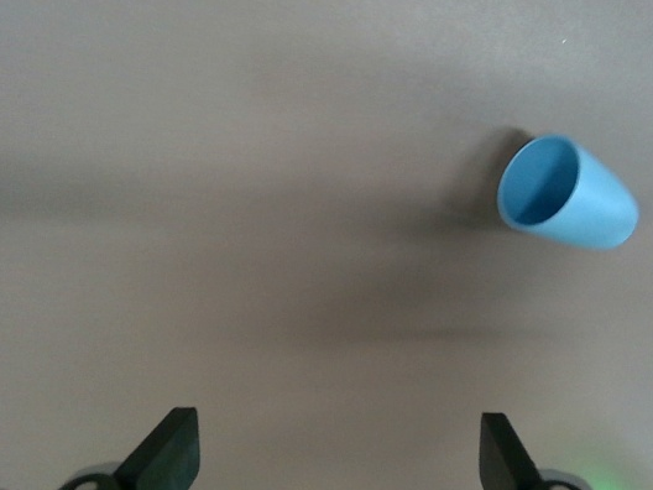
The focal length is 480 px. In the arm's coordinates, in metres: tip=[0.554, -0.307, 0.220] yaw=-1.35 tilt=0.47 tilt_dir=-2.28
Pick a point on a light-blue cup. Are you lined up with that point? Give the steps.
Light-blue cup: at (541, 196)
Where the gripper would land: (265, 214)
Offset right in the picture ~ 0.226 m
Offset up in the picture ~ -0.006 m, after correcting for the viewing angle (in raw pixels, the point is above the landing spot)
Picture right, in the arm's axes = (cos(yaw), sin(yaw)) = (cos(-1.35), sin(-1.35)) = (0.219, -0.976)
Picture up, in the arm's axes = (-sin(yaw), cos(yaw)) = (0.976, 0.219)
Move = offset right * picture right + offset up * picture up = 0.226 * (0.219, -0.976) + (-0.006) * (0.976, 0.219) = (0.044, -0.222) m
Target = tip + move = (0.554, -0.307) + (0.044, -0.222) = (0.598, -0.529) m
Length of the move = sqrt(0.044**2 + (-0.222)**2) = 0.226 m
Lined up (within 0.02 m)? 0.226 >= 0.02, so no
